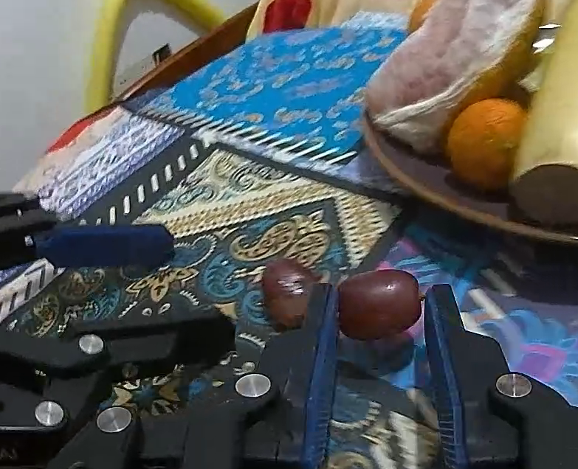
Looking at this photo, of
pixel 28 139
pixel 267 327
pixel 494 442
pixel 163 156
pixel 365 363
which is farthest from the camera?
pixel 28 139

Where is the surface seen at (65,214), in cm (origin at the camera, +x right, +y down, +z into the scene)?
(-13.1, -0.8, 24.3)

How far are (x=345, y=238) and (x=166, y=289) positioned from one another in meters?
0.074

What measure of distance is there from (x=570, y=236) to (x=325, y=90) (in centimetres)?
19.1

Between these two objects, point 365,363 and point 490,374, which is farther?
point 365,363

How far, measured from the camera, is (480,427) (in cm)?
6.9

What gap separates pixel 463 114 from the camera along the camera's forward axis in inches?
6.04

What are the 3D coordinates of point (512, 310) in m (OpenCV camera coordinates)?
(0.068, 0.025, 0.129)

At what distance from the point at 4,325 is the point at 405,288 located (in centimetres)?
18.4

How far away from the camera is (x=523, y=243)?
5.74 inches

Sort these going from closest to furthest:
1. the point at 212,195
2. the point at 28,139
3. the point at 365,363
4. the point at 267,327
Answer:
the point at 365,363, the point at 267,327, the point at 212,195, the point at 28,139

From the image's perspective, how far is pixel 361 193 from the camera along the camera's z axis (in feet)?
0.626

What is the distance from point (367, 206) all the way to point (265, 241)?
44mm

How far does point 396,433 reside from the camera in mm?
113

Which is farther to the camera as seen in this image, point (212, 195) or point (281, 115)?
point (281, 115)

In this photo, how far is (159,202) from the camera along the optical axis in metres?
0.227

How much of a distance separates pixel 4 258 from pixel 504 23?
0.212 m

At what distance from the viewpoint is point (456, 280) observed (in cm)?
14.5

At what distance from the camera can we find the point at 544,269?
0.135 meters

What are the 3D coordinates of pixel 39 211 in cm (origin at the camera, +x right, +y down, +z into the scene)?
(-10.5, -0.7, 17.1)

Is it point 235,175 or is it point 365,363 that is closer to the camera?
point 365,363

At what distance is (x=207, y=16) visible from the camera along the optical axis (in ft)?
4.319

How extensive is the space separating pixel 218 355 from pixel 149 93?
534 mm
